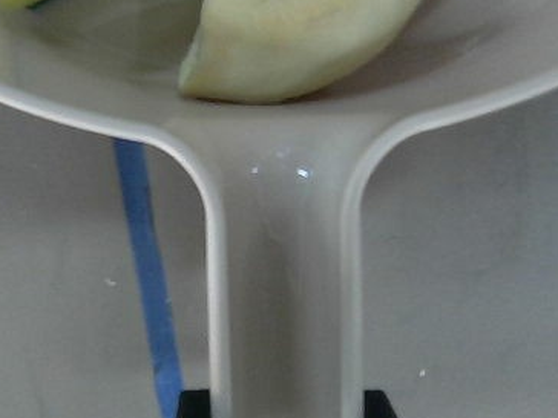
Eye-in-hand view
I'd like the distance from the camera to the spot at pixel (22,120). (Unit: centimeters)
About 23.6 centimeters from the camera.

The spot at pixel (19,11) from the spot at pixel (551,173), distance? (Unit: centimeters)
It comes to 17.6 centimeters.

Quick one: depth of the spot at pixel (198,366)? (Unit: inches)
Roughly 10.2 inches.

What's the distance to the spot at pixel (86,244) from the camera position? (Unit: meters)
About 0.247 meters.

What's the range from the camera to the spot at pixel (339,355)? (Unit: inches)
It's roughly 5.5 inches from the lens.

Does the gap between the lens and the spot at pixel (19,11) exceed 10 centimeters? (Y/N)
Y

